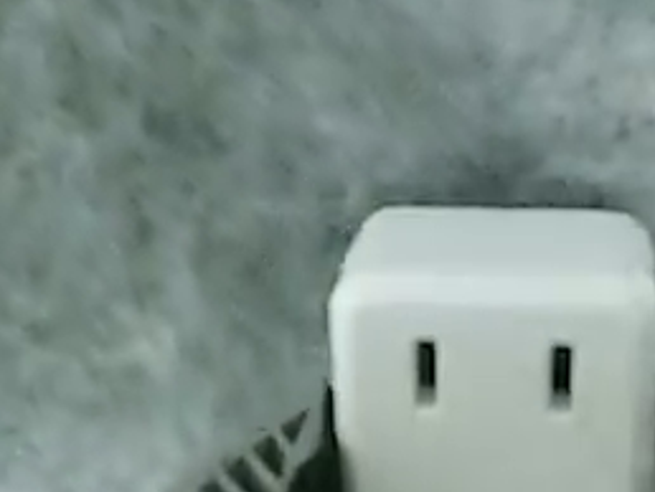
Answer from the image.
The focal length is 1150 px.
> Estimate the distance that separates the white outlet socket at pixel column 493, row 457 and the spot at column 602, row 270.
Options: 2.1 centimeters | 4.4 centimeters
2.1 centimeters
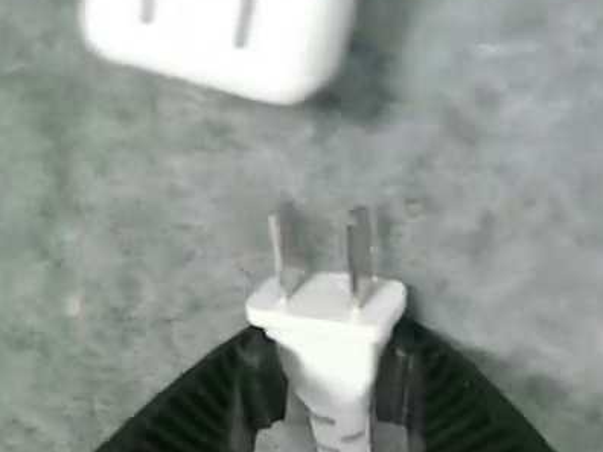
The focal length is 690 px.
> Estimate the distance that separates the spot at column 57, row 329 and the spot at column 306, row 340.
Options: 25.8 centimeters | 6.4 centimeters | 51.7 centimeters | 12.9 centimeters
6.4 centimeters
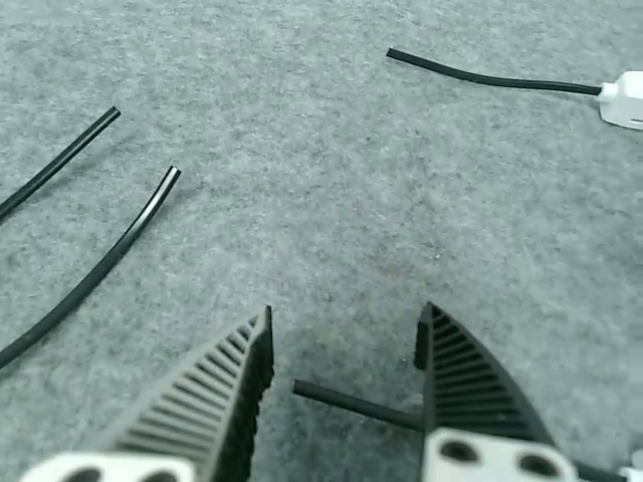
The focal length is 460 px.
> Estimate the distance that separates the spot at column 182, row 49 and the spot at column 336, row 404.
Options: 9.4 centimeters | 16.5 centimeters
16.5 centimeters
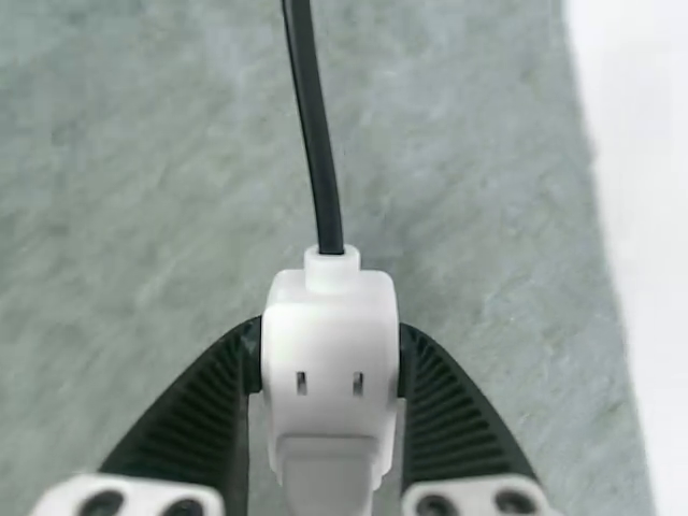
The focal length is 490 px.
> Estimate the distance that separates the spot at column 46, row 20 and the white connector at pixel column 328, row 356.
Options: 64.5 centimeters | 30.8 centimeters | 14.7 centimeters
14.7 centimeters
